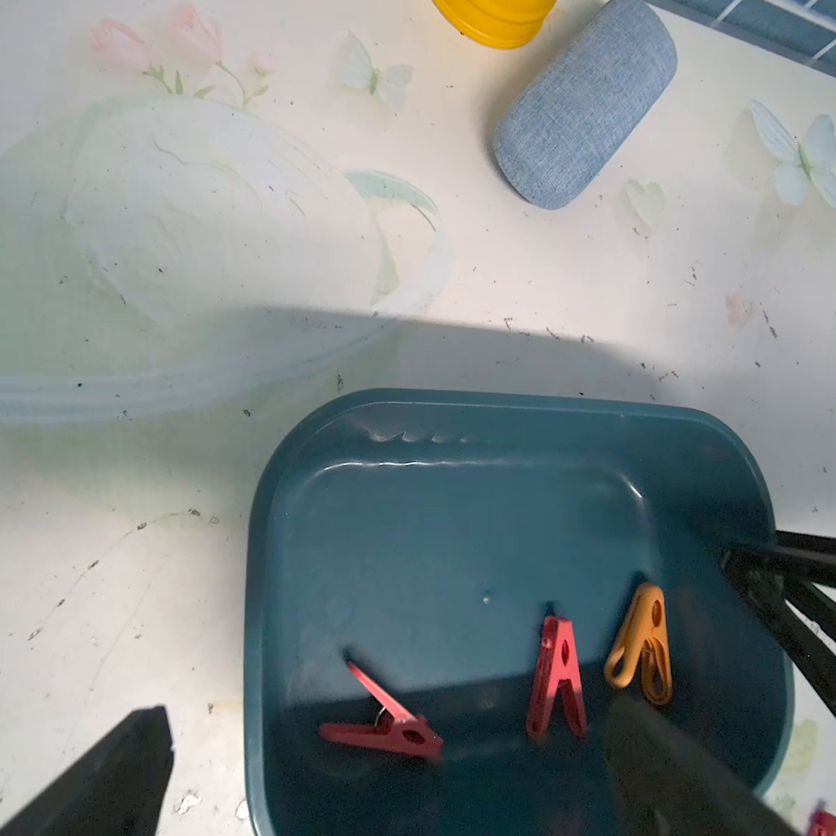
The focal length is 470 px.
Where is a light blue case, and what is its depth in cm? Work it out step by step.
Pixel: (590, 97)
Endpoints: (547, 67), (626, 136)
Apparent size = sqrt((626 - 547)^2 + (136 - 67)^2) = 105 px
Physical size: about 5.8 cm
Depth = focal length * physical size / apparent size = 470 * 5.8 / 105 = 26.0 cm
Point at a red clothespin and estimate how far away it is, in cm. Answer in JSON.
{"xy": [399, 733], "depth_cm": 21.0}
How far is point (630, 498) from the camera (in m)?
0.279
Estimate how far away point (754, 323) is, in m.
0.343
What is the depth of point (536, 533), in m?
0.255
